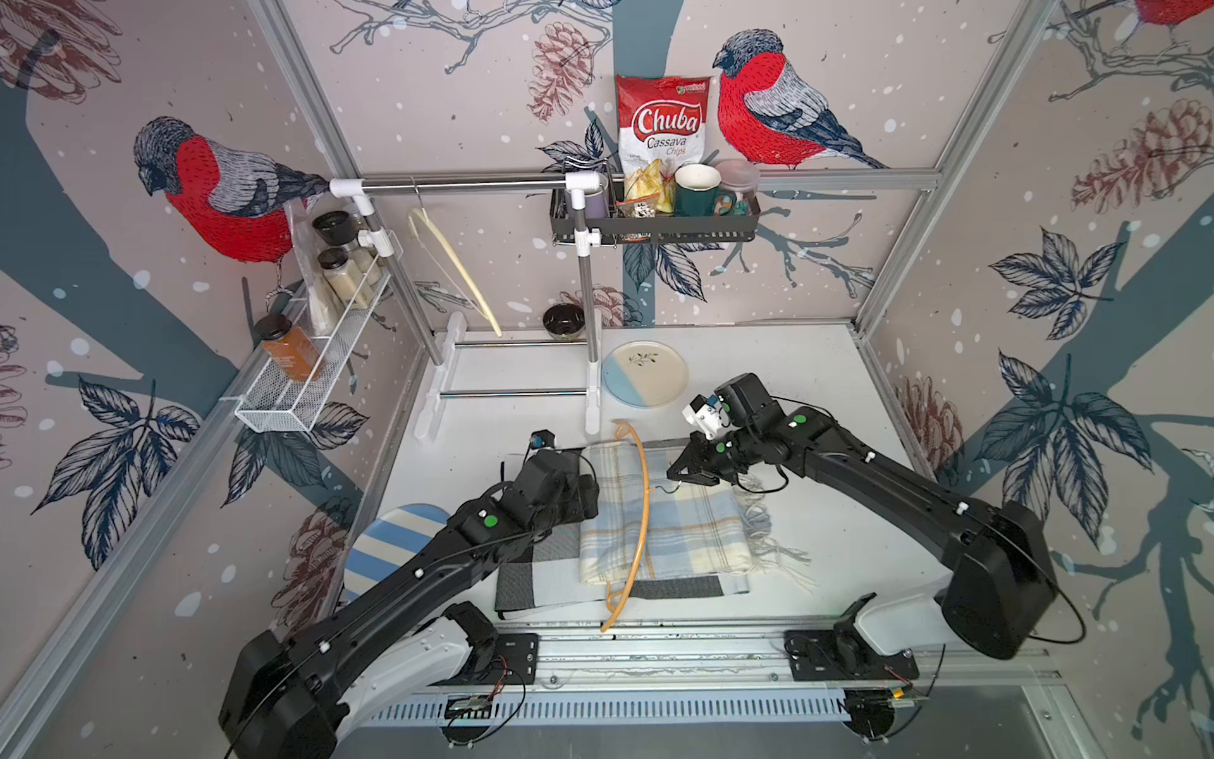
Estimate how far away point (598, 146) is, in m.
0.936
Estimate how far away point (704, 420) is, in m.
0.768
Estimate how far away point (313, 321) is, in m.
0.715
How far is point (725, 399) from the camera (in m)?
0.664
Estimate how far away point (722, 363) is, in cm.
117.9
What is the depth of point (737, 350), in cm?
119.9
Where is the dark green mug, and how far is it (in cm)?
(699, 189), 81.3 cm
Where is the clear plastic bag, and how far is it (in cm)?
(327, 317), 72.4 cm
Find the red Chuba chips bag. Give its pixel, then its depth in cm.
(662, 121), 79.8 cm
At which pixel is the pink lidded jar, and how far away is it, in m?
(740, 177), 0.858 m
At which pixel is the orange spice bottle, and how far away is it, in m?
(293, 348), 0.680 m
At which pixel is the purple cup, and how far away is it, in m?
(597, 204), 0.833 m
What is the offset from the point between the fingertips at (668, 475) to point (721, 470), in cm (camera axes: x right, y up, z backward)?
7.2, 2.7, 8.0
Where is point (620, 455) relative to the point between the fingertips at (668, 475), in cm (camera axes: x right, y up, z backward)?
-8.1, 0.5, -14.9
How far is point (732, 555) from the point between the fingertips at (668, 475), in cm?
18.5
